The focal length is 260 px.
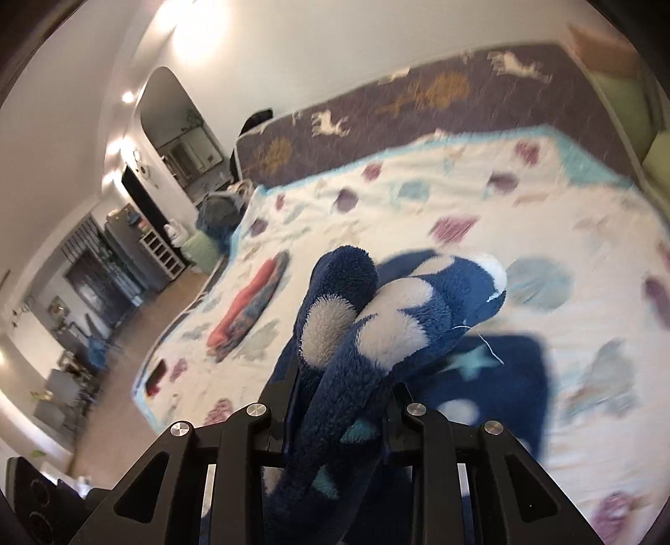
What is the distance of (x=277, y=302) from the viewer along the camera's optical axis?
572 mm

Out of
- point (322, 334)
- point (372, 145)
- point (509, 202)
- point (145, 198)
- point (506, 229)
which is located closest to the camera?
point (322, 334)

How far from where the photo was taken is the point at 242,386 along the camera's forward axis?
0.419 m

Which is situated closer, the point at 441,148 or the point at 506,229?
the point at 506,229

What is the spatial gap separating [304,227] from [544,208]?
79.9 cm

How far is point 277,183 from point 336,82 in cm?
66.4

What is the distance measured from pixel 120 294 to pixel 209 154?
2.779 metres

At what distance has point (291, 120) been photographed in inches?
46.29

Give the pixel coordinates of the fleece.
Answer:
(393, 318)

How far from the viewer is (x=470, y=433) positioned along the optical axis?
6.8 centimetres

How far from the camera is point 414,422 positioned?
0.235 feet

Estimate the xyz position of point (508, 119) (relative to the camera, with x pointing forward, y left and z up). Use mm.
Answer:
(601, -600, 615)

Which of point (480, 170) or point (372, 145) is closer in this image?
point (480, 170)

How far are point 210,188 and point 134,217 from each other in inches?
61.44

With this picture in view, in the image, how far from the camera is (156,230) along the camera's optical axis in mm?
3221

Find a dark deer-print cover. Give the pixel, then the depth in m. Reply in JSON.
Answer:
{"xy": [419, 92], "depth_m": 0.806}

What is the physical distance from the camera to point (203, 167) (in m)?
2.997

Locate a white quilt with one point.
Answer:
[419,209]

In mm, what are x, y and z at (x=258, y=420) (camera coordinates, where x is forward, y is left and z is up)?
(72, 25, -39)

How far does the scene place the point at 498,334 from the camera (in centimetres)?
25.8
